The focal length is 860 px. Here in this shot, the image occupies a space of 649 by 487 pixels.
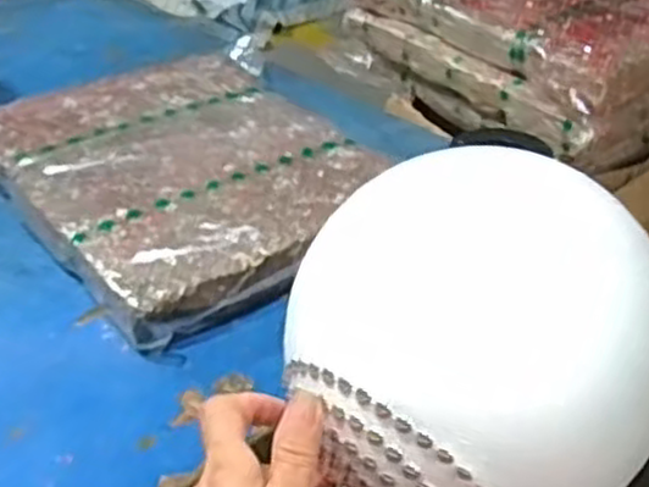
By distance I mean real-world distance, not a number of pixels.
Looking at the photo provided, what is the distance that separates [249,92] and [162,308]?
0.446m

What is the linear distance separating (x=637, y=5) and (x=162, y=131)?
0.687 metres

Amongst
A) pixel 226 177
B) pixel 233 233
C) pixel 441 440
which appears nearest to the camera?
pixel 441 440

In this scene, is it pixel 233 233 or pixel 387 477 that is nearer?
pixel 387 477

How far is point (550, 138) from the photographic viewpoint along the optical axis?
1.100m

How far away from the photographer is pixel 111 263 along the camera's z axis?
867mm

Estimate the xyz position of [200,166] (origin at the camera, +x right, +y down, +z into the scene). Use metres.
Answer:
(-0.136, -0.088, 1.008)

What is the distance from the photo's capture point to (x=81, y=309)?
896 millimetres

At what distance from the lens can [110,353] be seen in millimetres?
836

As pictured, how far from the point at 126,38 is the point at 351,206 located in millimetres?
1208

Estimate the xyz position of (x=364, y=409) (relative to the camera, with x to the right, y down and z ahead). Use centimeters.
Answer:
(1.8, 7.0, 36.5)

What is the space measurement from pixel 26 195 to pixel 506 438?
0.769 meters

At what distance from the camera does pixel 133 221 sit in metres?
0.921

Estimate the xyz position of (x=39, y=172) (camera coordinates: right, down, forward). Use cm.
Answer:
(-31.0, -7.9, 101.7)

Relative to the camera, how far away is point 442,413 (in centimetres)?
35.3

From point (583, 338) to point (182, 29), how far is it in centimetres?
138.8

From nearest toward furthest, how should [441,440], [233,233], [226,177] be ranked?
[441,440], [233,233], [226,177]

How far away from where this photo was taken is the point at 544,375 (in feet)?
1.136

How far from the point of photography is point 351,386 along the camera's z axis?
36.8 cm

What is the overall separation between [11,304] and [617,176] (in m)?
0.773

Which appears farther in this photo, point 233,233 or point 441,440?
point 233,233

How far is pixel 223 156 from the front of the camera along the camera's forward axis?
3.350ft
